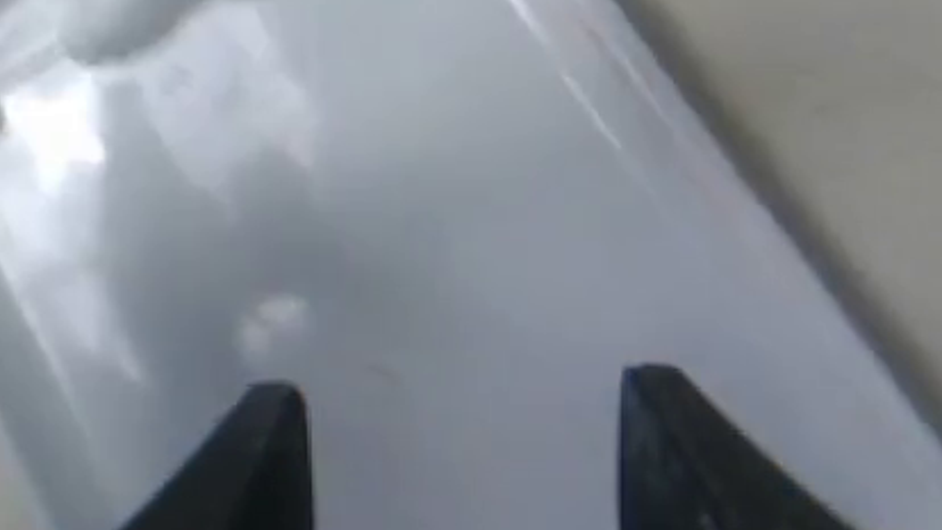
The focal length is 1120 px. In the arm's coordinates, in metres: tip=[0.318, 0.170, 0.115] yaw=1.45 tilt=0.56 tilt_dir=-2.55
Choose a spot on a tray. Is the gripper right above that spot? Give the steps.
Tray: pixel (406, 183)
Going straight down, the gripper lands at: (681, 347)
Error right in the picture ≈ -0.068 m
Error up in the picture ≈ 0.036 m
Picture right, in the arm's axes = (cos(yaw), sin(yaw)) = (cos(1.45), sin(1.45)) = (0.121, 0.993)
Picture up, in the arm's axes = (-sin(yaw), cos(yaw)) = (-0.993, 0.121)
Move = error right × picture right + error up × picture up = -0.068 × (0.121, 0.993) + 0.036 × (-0.993, 0.121) = (-0.044, -0.063) m
Goal = tip + move = (0.318, 0.170) + (-0.044, -0.063) = (0.274, 0.107) m
Distance to move = √((-0.044)² + (-0.063)²) = 0.077 m
Lined up (within 0.02 m)? 0.077 ≥ 0.02, so no
